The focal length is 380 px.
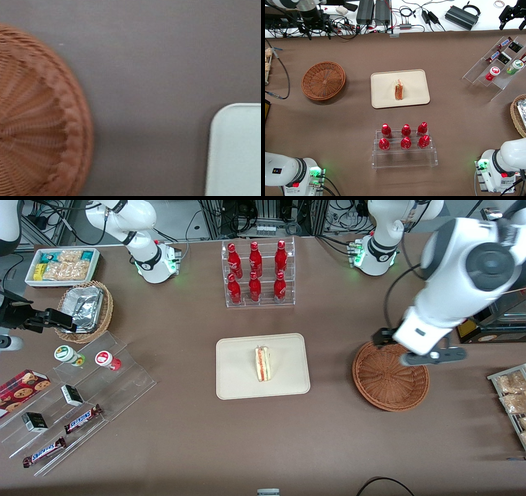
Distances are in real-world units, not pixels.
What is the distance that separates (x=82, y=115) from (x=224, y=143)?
0.21 metres

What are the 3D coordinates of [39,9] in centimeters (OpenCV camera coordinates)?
(-12.3, -11.9, 50.8)

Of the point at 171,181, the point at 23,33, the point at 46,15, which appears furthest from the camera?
the point at 171,181

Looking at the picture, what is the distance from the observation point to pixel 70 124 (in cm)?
49.6

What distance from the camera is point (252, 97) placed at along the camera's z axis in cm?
55.2

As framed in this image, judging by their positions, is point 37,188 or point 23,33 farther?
point 37,188

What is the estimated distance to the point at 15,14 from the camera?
50.5cm

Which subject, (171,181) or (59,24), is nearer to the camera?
(59,24)

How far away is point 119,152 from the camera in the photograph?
0.54 m

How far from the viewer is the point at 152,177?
547 mm

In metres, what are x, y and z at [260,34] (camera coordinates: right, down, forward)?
(0.168, -0.081, 0.545)

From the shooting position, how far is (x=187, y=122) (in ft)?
1.79

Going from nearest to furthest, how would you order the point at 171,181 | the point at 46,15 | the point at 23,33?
the point at 23,33 < the point at 46,15 < the point at 171,181

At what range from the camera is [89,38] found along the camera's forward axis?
0.52 metres

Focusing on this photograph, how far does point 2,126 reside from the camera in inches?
19.75

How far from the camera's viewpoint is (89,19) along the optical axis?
517 millimetres

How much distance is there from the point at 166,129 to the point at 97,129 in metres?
0.10

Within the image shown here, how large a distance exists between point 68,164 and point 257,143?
26.6 cm

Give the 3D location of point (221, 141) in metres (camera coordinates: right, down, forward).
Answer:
(0.125, 0.062, 0.550)

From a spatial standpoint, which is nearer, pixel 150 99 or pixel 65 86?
pixel 65 86

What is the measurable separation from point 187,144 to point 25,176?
0.23m

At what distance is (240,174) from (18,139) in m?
0.32

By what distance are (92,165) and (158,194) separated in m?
0.11
